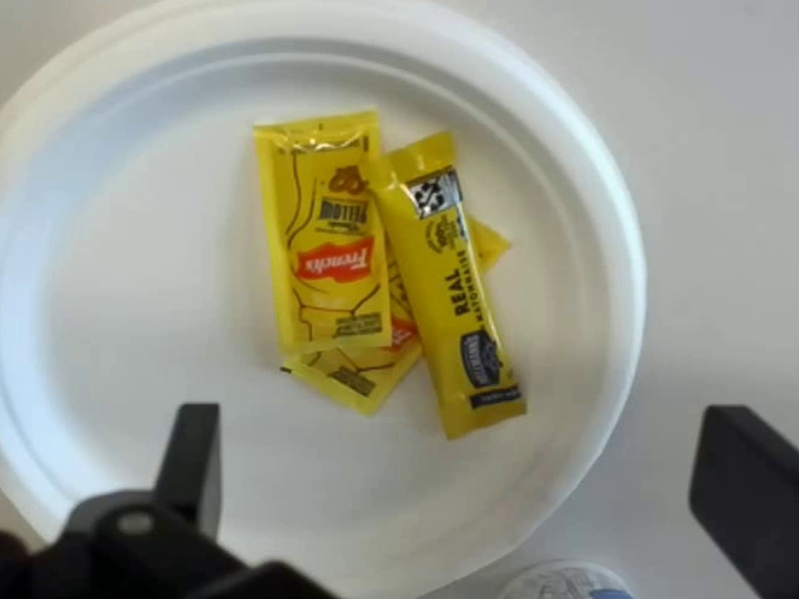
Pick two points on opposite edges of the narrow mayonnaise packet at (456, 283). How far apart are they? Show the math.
True size ≈ 2.5 cm
Endpoints: (408, 297), (483, 276)
Apparent size = √((483 - 408)² + (297 - 276)²) = 78 px
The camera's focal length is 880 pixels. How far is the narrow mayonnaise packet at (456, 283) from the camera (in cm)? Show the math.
Distance = focal length × true size / apparent size = 880 × 2.5 / 78 = 28.2 cm
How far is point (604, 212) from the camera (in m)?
0.264
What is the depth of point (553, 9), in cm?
25.4
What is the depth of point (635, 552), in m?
0.344
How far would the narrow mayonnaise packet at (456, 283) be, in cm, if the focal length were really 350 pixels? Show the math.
Distance = focal length × true size / apparent size = 350 × 2.5 / 78 = 11.2 cm
